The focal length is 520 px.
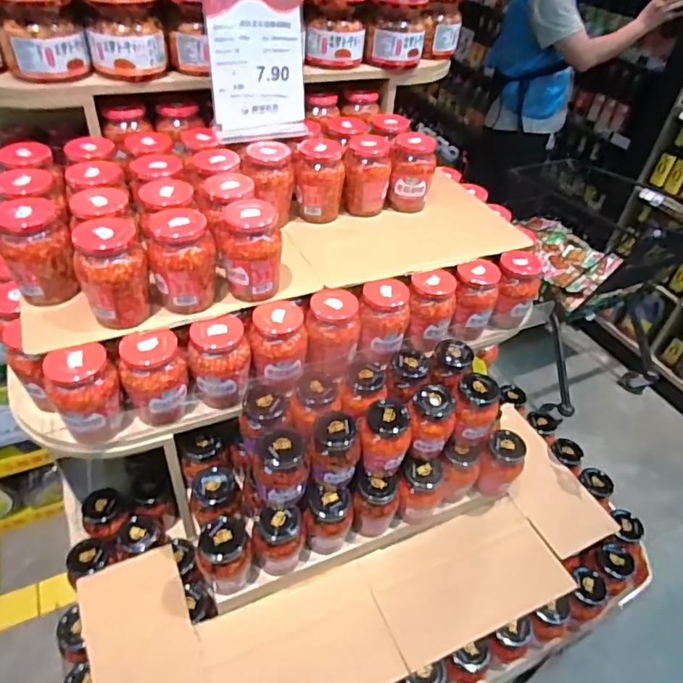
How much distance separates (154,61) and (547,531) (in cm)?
95.3

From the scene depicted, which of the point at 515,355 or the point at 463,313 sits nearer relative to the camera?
the point at 463,313

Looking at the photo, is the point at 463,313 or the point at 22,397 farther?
the point at 463,313

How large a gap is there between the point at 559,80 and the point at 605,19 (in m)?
0.424

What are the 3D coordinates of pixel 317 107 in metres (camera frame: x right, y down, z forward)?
(-0.044, -0.421, 0.944)

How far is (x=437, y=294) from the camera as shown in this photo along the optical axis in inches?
31.35

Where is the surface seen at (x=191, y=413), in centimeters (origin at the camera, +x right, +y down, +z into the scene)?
(-20.9, 10.1, 73.2)

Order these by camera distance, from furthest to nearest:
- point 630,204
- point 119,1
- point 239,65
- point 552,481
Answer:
point 630,204, point 552,481, point 239,65, point 119,1

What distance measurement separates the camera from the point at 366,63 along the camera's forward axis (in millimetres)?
929

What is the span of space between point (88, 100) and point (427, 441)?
0.706 meters

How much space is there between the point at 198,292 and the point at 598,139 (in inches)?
92.76

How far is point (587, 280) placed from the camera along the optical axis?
193.6cm

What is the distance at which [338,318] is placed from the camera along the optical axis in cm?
74.3

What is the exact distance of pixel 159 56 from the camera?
772 millimetres

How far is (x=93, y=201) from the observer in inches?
25.72

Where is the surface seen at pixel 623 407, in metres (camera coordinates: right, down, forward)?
(1.137, 0.264, 2.110)

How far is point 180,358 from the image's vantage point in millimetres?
673

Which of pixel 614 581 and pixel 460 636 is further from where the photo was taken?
pixel 614 581

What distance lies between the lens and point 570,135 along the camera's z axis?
2538 millimetres

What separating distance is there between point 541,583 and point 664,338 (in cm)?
185.0

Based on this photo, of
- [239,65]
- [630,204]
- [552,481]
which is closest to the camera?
[239,65]

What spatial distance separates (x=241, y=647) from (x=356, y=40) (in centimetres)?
94.9

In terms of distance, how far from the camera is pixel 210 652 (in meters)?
0.702
